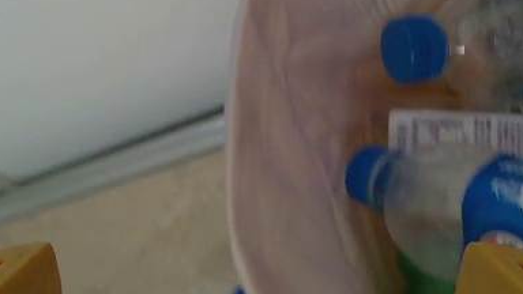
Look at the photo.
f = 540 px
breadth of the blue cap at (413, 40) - 1.2 inches
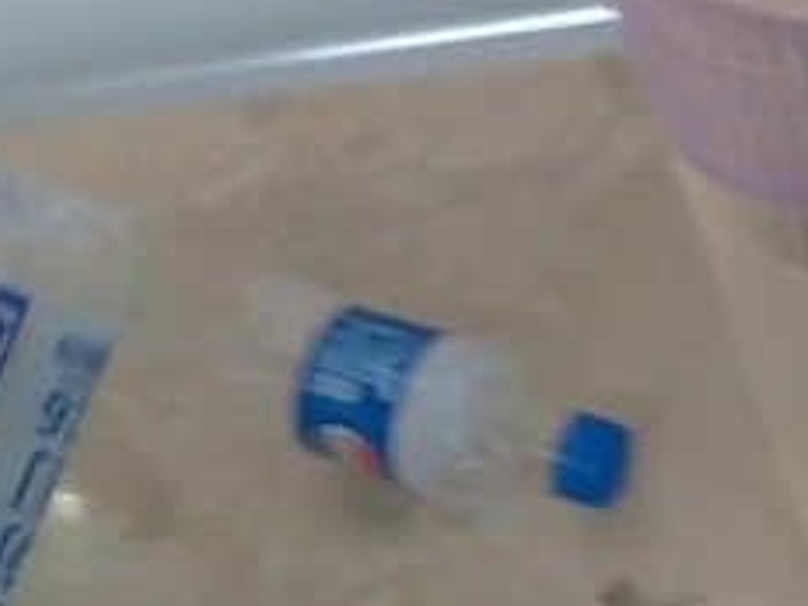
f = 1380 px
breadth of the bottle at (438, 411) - 2.2 inches
